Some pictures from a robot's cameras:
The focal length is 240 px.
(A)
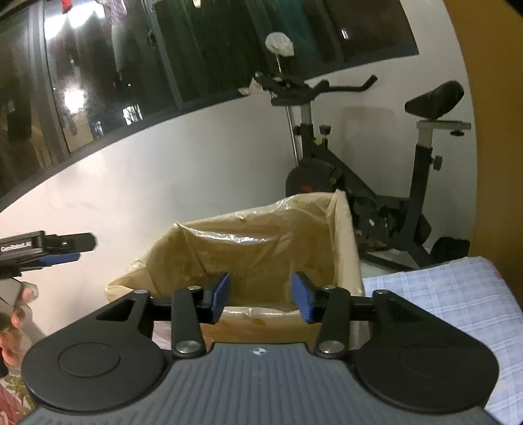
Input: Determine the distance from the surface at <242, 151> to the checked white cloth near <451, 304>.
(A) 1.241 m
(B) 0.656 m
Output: A
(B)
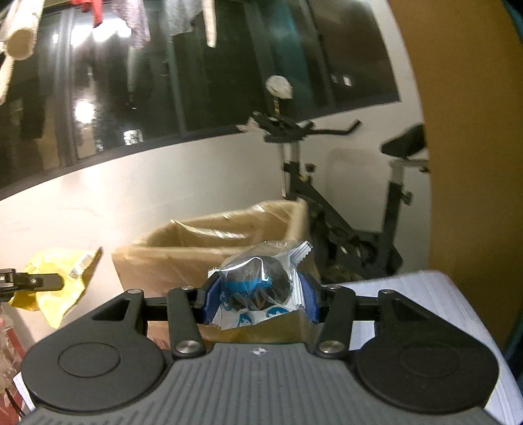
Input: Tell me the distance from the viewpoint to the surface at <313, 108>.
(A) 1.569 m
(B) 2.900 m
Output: A
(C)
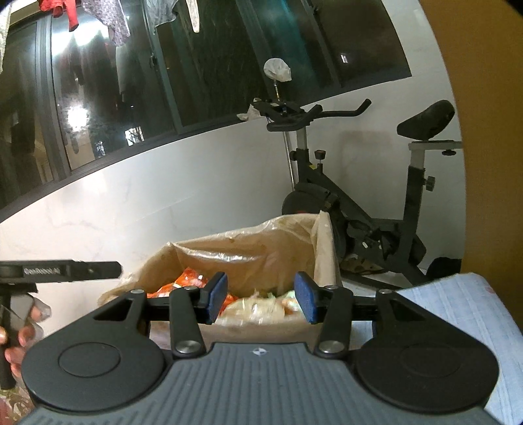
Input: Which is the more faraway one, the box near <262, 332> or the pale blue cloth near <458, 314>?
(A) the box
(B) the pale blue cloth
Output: B
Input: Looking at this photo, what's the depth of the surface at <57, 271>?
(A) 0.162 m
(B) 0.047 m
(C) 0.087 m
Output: A
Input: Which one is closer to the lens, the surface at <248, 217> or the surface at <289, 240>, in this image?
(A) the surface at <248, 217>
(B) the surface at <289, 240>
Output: B
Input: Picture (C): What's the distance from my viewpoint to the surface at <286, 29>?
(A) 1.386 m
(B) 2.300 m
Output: A
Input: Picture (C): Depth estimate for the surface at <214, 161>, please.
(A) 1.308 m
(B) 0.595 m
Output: A
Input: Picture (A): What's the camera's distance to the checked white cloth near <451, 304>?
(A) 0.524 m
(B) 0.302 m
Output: B
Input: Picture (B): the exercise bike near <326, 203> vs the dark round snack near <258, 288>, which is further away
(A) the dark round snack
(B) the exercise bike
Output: B
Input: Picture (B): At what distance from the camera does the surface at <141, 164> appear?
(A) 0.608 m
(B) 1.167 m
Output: B
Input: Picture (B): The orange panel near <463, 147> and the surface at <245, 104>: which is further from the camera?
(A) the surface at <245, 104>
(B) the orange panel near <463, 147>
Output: A
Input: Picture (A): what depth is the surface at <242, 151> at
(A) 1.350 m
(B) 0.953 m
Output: A
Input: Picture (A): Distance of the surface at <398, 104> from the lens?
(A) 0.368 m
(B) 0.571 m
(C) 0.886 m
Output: C
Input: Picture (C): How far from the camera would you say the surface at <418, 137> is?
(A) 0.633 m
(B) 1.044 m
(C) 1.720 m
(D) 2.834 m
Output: A
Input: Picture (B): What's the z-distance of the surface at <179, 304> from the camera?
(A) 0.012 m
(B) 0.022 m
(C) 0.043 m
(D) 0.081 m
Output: D
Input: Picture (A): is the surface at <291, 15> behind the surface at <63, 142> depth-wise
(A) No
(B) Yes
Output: B
